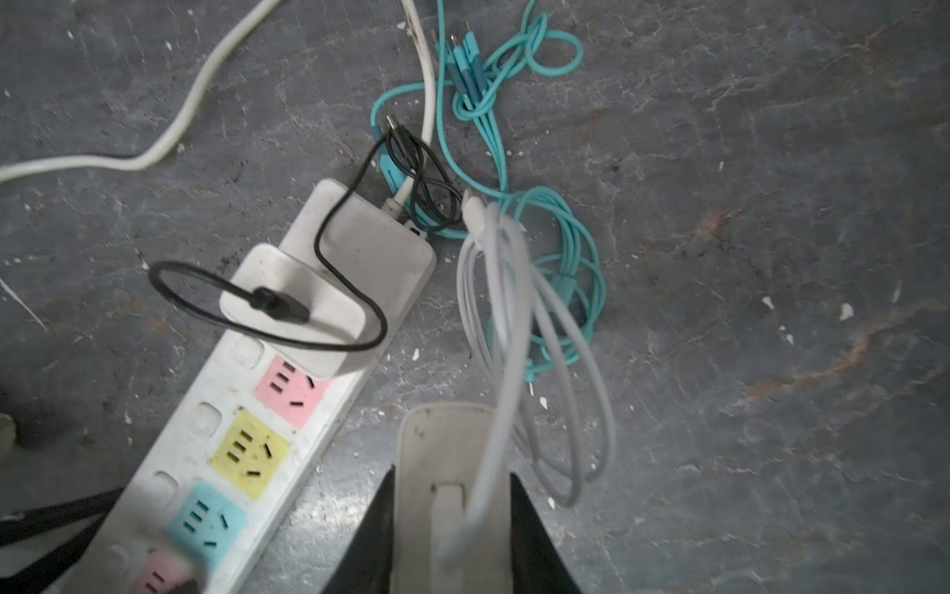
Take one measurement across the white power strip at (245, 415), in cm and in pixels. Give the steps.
Physical size ≈ 8.0 cm
Endpoints: (193, 382), (317, 461)
Size in pixels = √((317 - 193)² + (461 - 382)²) = 147 px
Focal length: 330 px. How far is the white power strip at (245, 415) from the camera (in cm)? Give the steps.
Depth = focal length × physical size / size in pixels = 330 × 8.0 / 147 = 18.0 cm
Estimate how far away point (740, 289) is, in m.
0.209
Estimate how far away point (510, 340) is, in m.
0.080
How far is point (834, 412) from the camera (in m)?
0.203
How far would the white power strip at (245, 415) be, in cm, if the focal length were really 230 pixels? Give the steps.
Depth = focal length × physical size / size in pixels = 230 × 8.0 / 147 = 12.5 cm
